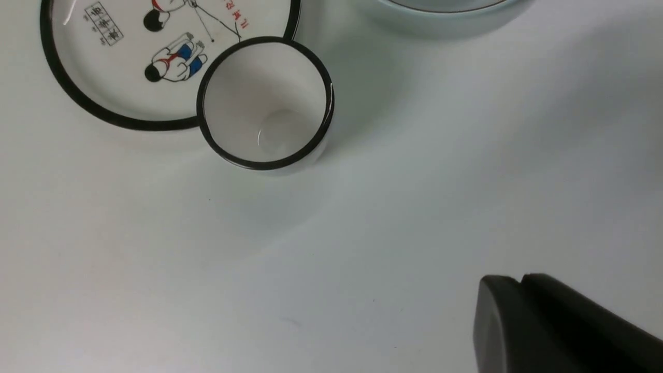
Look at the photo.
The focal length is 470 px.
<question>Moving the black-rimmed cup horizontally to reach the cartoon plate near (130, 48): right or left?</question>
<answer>Left</answer>
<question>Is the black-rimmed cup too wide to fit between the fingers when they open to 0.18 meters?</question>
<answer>No</answer>
